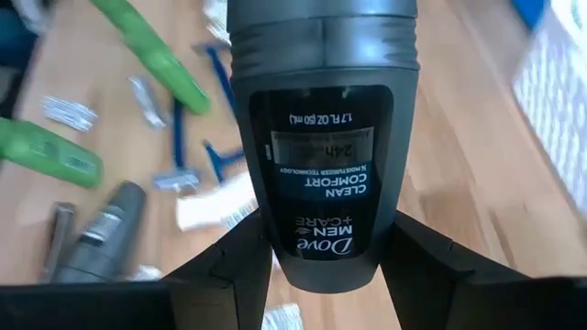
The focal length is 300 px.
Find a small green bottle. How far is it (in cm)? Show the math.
Location: (33, 147)
Edges: (41, 172), (55, 135)
Size in pixels = sqrt((55 - 41)**2 + (172 - 135)**2) = 40 px
True size ~ 3.5 cm
Distance = focal length * true size / size in pixels = 300 * 3.5 / 40 = 26.2 cm
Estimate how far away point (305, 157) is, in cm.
6.9
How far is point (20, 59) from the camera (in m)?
0.441
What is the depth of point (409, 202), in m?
0.229
